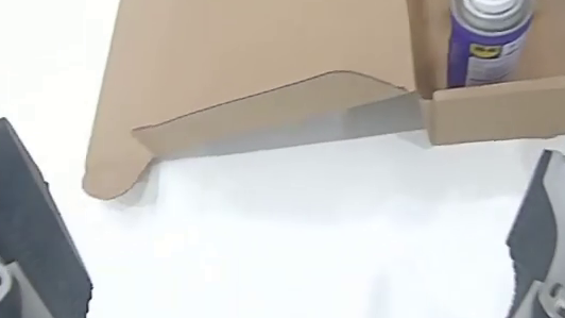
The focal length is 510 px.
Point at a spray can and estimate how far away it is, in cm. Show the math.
Position in the image: (490, 9)
Endpoints: (451, 23), (528, 29)
Span in the image = √((528 − 451)² + (29 − 23)²) = 77 px
Physical span ≈ 4.1 cm
Depth = focal length × physical span ÷ span in the image = 510 × 4.1 ÷ 77 = 27.2 cm
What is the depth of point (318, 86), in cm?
28.9
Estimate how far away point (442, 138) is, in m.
0.34
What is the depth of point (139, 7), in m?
0.47
